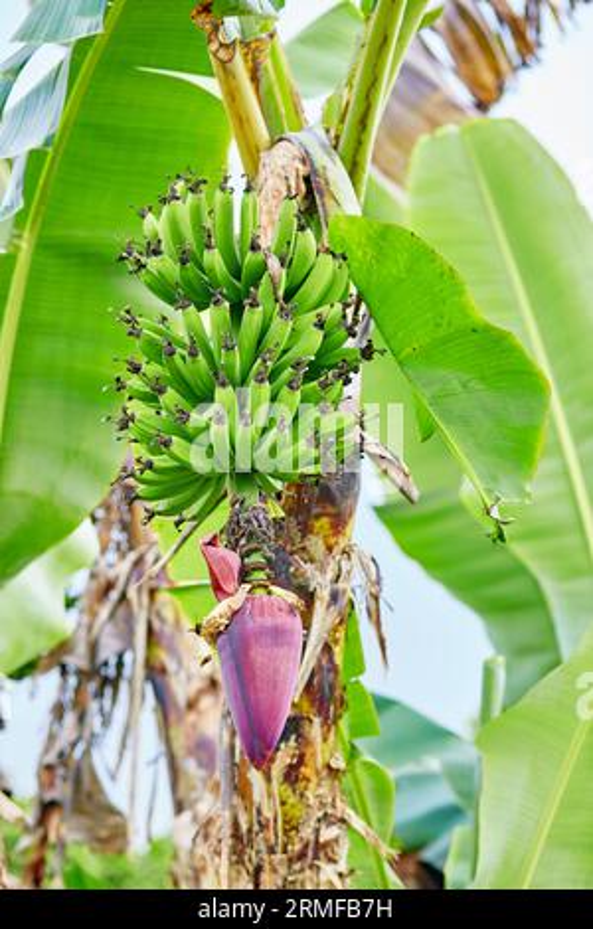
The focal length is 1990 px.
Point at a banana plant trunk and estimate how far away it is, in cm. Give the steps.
Location: (307, 758)
Edges: (267, 888), (338, 477)
Apparent size = √((338 − 267)² + (888 − 477)²) = 417 px
Real size ≈ 68.0 cm
Depth = focal length × real size / apparent size = 1990 × 68.0 / 417 = 324.5 cm
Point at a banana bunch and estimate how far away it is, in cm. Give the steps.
Location: (234, 356)
Edges: (202, 518), (246, 190)
Apparent size = √((246 − 202)² + (518 − 190)²) = 331 px
Real size ≈ 50.6 cm
Depth = focal length × real size / apparent size = 1990 × 50.6 / 331 = 304.2 cm
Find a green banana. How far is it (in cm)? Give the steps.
Location: (250, 335)
Edges: (244, 380), (254, 295)
Apparent size = √((254 − 244)² + (380 − 295)²) = 86 px
Real size ≈ 12.8 cm
Depth = focal length × real size / apparent size = 1990 × 12.8 / 86 = 296.2 cm
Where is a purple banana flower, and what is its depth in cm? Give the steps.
Location: (255, 657)
Edges: (216, 538), (265, 765)
Apparent size = √((265 − 216)² + (765 − 538)²) = 232 px
Real size ≈ 32.0 cm
Depth = focal length × real size / apparent size = 1990 × 32.0 / 232 = 274.5 cm
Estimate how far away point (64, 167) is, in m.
3.85
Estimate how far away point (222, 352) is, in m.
2.96
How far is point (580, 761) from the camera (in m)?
3.80
